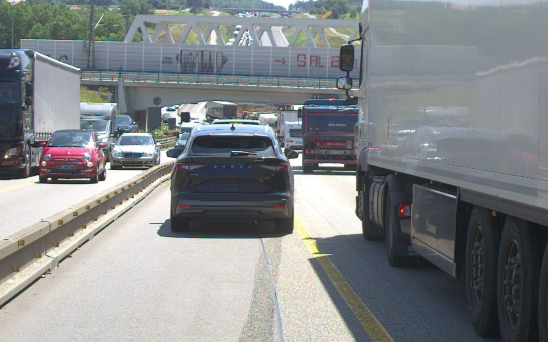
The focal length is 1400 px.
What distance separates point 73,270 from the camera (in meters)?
14.9

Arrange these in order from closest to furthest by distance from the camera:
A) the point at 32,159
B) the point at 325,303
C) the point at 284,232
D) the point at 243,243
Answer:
the point at 325,303 → the point at 243,243 → the point at 284,232 → the point at 32,159

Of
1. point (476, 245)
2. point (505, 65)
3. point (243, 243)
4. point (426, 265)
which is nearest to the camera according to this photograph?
point (505, 65)

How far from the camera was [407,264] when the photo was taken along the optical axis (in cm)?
1524

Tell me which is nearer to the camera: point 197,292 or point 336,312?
point 336,312

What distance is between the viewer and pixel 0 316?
10979 millimetres

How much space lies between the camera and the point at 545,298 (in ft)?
28.6

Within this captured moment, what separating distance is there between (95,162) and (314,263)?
2355 centimetres

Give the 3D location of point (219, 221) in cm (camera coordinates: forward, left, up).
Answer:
(1967, 77, -70)

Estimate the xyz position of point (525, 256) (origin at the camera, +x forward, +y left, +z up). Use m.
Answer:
(9.37, -1.68, -0.56)

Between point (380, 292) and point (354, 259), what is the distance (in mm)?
3453

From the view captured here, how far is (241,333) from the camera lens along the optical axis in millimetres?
10586

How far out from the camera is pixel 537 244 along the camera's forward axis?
872cm

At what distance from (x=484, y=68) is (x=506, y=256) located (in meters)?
1.35

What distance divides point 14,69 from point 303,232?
23.6 metres

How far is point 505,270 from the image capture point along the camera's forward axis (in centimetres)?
980

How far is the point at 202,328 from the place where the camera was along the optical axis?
10.8 meters

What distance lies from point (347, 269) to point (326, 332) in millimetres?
4814

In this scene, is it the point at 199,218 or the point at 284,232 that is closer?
the point at 199,218

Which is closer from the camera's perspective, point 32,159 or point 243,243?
point 243,243

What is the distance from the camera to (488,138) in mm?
9959

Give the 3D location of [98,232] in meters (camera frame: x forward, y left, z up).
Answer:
(18.64, 2.34, -0.82)

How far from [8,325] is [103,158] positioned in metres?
28.6
